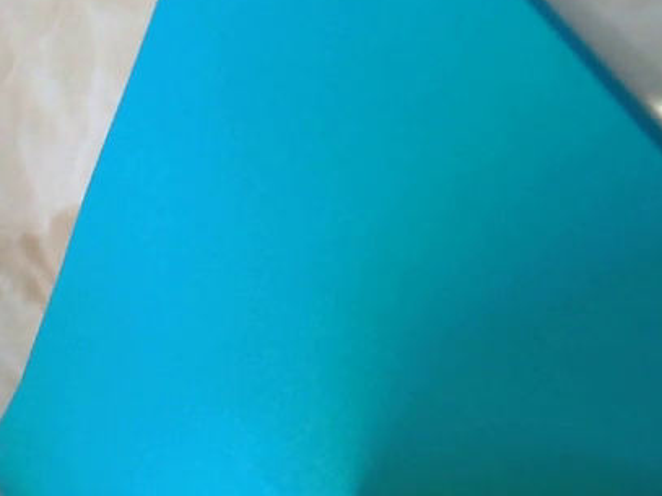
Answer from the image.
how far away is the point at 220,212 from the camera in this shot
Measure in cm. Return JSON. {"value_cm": 9.5}
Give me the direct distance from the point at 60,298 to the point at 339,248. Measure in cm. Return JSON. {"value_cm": 8.0}
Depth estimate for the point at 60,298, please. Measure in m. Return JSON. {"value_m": 0.136}
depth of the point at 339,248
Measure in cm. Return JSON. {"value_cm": 8.2}
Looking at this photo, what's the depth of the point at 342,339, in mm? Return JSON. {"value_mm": 85}
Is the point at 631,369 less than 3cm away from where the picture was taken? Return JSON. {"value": false}
